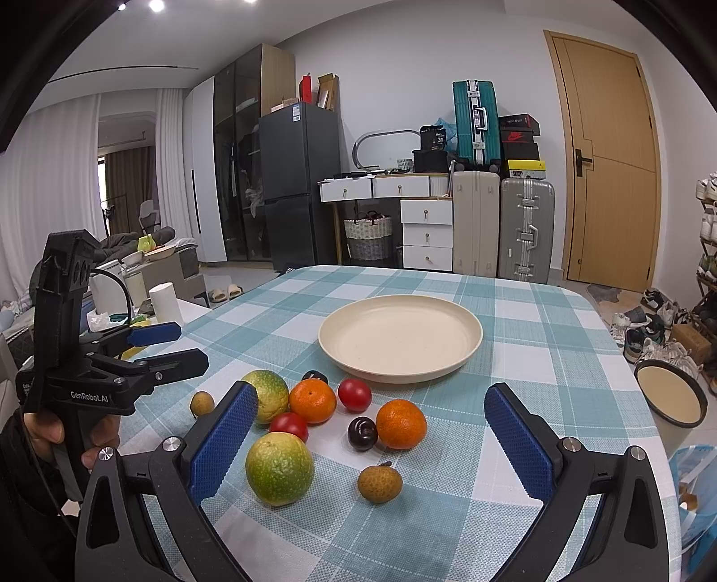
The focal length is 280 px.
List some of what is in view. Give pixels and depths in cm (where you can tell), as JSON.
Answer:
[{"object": "cream plate", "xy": [400, 336], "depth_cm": 36.7}, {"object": "table", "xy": [559, 358], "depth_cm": 29.0}, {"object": "round cream container", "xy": [670, 395]}]

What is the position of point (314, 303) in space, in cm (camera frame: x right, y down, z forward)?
(-10.5, -1.2, 50.2)

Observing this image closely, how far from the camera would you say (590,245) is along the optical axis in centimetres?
193.0

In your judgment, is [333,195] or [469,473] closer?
[469,473]

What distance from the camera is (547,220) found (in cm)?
146.9

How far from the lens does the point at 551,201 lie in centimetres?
140.5

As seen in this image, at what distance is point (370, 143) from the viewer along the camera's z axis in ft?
7.29

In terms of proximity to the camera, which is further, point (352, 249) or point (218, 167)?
point (218, 167)

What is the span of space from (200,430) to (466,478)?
0.18 metres

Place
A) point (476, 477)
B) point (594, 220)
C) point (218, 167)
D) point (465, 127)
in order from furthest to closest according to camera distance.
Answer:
point (218, 167) > point (594, 220) > point (465, 127) > point (476, 477)

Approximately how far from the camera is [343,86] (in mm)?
2095

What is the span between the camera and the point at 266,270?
9.684ft

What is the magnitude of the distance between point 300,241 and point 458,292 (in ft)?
7.29

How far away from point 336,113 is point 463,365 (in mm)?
2854

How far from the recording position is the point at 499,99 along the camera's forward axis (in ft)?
5.54

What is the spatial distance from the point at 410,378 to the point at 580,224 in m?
2.65

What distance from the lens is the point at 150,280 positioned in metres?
0.97

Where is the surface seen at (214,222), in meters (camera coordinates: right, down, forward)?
(-2.062, -1.150, 3.057)
